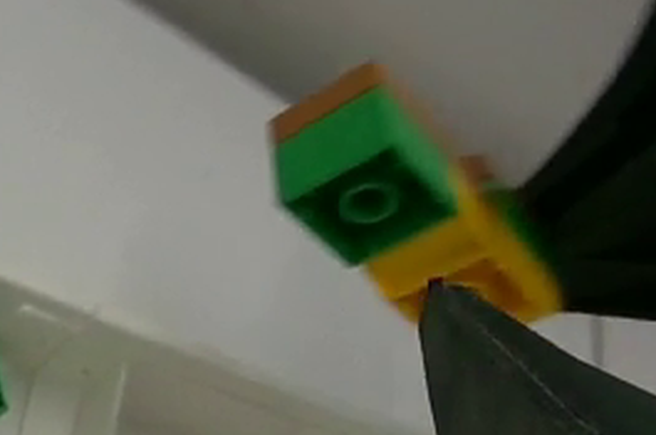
Does the green brick at x=365, y=181 come in wider than 0.7 inches? True or false?

true

So if the yellow lego at x=471, y=250 were to go to where the green brick at x=365, y=181 is, what's that move in the camera's left/right, up/down and forward/back? Report lengths in inches. Use signs: + is left and down and forward.

1.2, -0.7, -0.8

